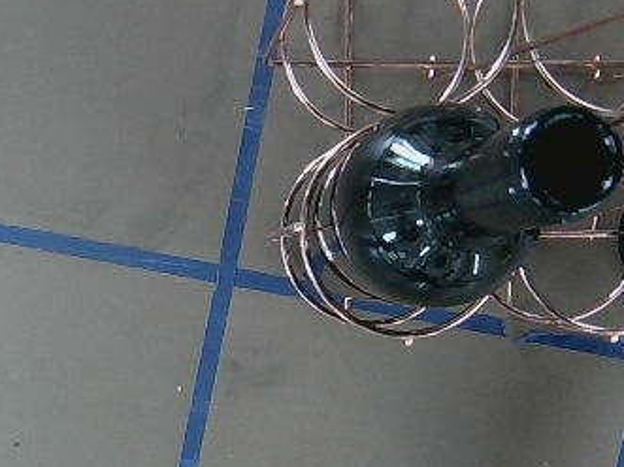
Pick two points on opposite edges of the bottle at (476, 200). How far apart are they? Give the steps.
Physical size ≈ 6.4 cm
Endpoints: (476, 110), (476, 298)
Size in pixels = 298 − 110 = 188 px
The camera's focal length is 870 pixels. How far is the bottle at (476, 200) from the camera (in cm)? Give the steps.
Distance from the camera = focal length × physical size / size in pixels = 870 × 6.4 / 188 = 29.6 cm
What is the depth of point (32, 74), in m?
0.443
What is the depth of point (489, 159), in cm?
22.3
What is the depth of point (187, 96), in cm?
44.7
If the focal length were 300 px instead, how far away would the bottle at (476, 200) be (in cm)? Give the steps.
Distance from the camera = focal length × physical size / size in pixels = 300 × 6.4 / 188 = 10.2 cm
